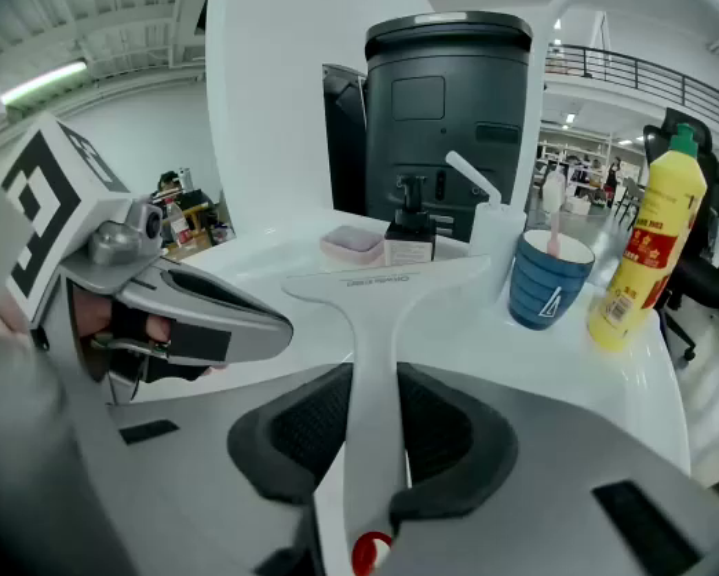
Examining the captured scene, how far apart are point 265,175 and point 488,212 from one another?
0.443 meters

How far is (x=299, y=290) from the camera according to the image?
14.3 cm

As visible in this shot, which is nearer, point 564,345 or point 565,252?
point 565,252

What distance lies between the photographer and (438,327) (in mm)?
259

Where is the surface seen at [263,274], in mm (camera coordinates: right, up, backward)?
(-193, 23, -403)

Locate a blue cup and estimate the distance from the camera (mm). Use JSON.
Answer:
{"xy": [546, 274], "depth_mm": 143}

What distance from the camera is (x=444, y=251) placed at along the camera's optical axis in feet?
1.020

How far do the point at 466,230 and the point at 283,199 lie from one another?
0.522 metres

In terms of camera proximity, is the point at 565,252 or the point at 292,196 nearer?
the point at 565,252

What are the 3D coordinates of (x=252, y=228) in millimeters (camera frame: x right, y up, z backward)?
(-248, 132, -442)

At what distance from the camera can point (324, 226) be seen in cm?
43.8

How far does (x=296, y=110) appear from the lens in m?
0.367

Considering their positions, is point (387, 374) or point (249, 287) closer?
point (387, 374)

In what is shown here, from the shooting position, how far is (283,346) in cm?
13.6

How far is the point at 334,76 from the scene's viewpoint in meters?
0.604

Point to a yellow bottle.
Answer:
[639,243]

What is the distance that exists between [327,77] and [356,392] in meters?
1.027

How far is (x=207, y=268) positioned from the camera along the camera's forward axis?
347 mm
